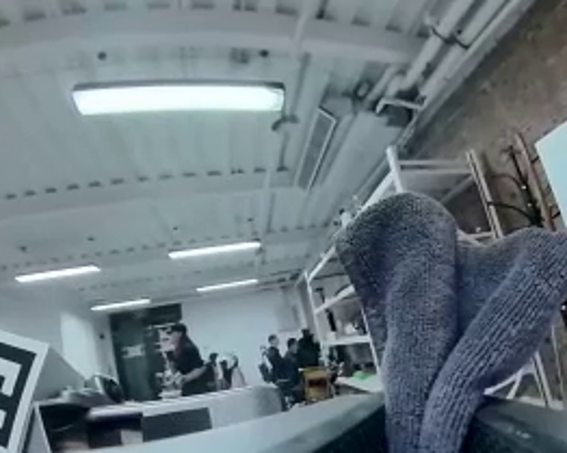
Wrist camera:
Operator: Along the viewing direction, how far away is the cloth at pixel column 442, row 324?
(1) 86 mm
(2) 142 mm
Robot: (1) 86 mm
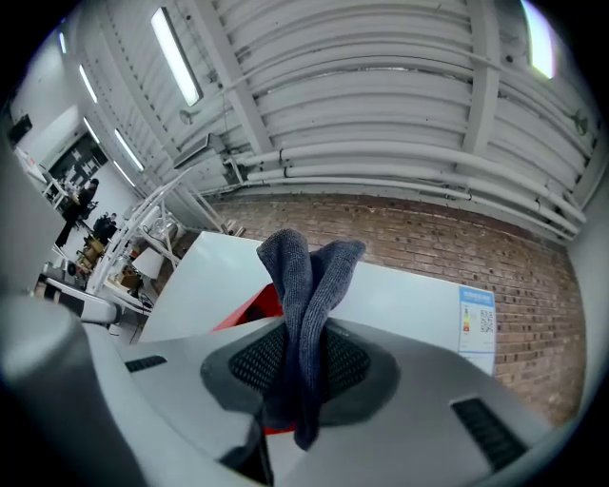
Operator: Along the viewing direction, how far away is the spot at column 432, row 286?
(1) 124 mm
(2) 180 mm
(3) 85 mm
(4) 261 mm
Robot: (1) 124 mm
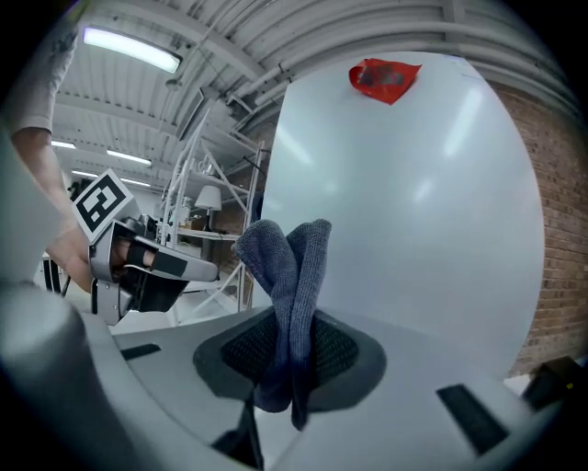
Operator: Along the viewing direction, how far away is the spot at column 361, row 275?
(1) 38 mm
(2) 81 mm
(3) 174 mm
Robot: (3) 174 mm
